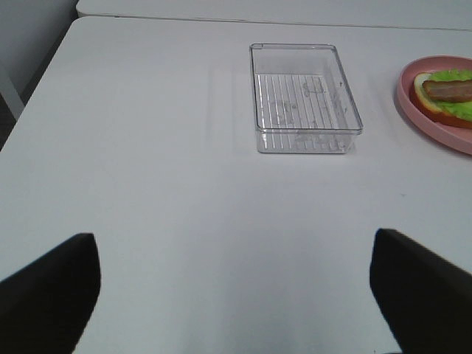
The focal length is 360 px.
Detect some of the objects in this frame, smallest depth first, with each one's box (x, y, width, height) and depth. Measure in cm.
1. pink plate: [397, 56, 75, 99], 47.8 cm
2. sandwich: [410, 69, 62, 59], 52.4 cm
3. wire dish rack: [251, 44, 111, 109], 55.5 cm

